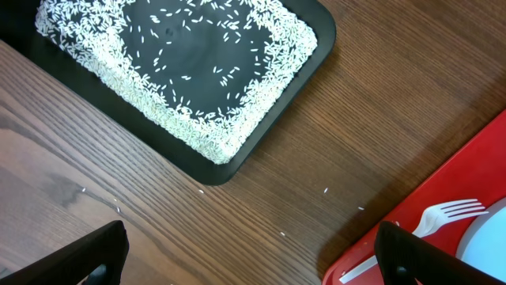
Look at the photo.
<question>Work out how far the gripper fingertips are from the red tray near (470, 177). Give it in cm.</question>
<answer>Looks like 27.4 cm.</answer>
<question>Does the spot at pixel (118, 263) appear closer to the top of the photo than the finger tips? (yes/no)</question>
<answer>No.</answer>
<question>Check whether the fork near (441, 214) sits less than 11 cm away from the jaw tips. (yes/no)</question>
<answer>No.</answer>
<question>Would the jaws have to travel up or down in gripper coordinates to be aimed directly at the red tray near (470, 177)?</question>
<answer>It's down in the gripper's frame.</answer>
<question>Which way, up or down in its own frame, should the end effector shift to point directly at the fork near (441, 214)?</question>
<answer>You'd move down.</answer>
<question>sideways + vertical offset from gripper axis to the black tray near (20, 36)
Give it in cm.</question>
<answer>22.9 cm left and 5.6 cm up, roughly.</answer>
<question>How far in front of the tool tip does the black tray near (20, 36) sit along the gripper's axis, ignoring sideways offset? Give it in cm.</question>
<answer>Still 19.9 cm.</answer>
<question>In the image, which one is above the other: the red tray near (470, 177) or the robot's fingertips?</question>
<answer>The red tray near (470, 177) appears above the robot's fingertips in the image.</answer>
